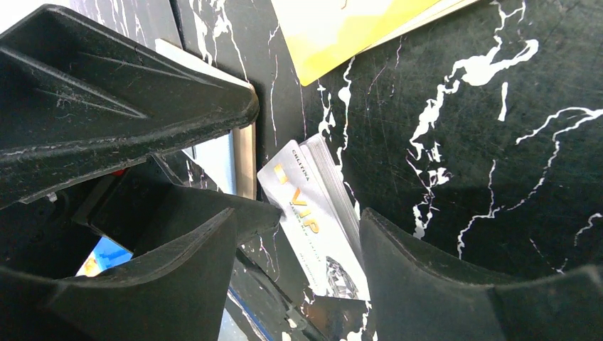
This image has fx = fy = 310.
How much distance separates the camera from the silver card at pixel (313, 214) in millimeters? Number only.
167

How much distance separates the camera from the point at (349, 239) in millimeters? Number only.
153

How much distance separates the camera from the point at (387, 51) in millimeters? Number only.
116

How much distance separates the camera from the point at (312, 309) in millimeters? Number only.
226

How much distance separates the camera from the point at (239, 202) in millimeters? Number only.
193

